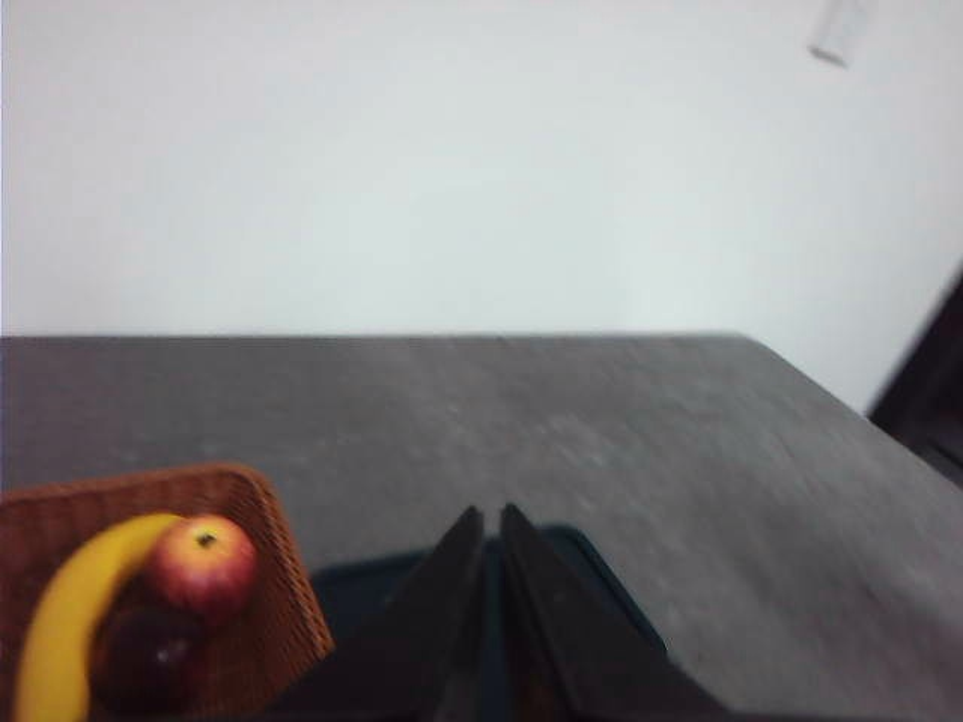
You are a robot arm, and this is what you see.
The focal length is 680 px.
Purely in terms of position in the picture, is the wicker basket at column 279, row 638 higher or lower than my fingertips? Lower
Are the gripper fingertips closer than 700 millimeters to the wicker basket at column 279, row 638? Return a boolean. True
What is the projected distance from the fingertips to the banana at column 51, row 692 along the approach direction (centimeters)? 17.8 centimeters
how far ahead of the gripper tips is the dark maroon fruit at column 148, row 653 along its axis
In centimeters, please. 20.0 centimeters
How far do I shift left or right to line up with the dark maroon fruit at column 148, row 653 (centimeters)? Left: 19.5 centimeters
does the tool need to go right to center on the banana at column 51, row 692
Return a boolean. False
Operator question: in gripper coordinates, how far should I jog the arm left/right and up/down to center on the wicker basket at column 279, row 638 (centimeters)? Left: 14.0 centimeters, down: 25.6 centimeters
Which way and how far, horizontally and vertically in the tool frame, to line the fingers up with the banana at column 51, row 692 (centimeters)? Left: 24.0 centimeters, down: 22.7 centimeters
